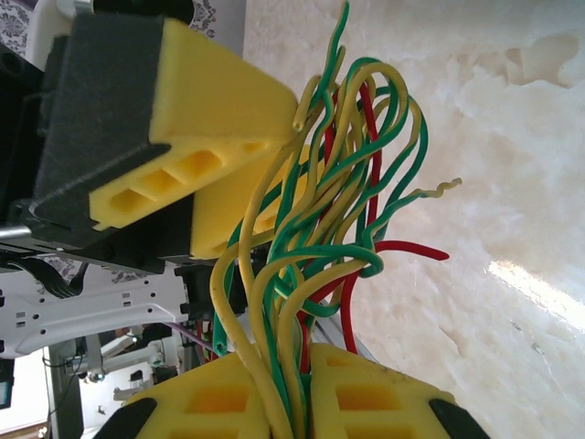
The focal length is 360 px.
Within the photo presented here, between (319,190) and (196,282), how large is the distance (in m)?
0.383

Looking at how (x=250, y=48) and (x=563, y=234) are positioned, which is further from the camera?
(x=250, y=48)

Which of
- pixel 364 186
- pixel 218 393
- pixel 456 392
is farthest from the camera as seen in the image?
pixel 456 392

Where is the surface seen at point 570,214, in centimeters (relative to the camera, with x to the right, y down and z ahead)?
(15.1, -0.5, 19.3)

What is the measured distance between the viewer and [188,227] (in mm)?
145

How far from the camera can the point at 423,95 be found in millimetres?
276

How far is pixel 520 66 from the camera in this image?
0.210m

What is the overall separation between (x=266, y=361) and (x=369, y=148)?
6.5 cm

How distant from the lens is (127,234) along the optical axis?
0.137 m

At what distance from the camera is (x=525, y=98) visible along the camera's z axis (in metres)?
0.209

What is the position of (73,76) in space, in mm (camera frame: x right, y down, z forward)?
(-53, -36, 86)

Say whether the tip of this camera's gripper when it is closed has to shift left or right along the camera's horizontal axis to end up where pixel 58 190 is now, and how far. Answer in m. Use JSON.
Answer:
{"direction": "left", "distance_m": 0.054}

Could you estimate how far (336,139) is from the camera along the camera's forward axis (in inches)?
4.11

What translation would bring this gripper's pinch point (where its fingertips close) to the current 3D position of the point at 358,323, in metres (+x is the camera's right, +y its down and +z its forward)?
(0.069, 0.070, 0.285)

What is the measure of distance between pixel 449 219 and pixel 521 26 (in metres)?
0.128

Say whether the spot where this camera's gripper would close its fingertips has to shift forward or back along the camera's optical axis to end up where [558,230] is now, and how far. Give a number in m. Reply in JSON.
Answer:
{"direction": "forward", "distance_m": 0.106}

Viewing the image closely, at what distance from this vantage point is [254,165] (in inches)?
5.47

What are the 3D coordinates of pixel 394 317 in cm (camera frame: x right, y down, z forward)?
(9.3, 8.6, 32.7)

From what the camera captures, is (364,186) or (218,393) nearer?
(218,393)

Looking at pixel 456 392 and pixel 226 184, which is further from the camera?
pixel 456 392

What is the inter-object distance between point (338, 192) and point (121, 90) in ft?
0.199

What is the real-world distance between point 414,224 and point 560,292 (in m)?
0.114

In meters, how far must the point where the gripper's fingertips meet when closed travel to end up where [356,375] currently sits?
0.025

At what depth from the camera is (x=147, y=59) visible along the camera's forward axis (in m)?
0.081

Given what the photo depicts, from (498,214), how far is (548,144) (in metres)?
0.050

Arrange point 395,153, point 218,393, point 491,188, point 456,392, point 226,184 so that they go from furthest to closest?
point 395,153, point 456,392, point 491,188, point 226,184, point 218,393

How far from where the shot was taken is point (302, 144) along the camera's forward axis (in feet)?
0.338
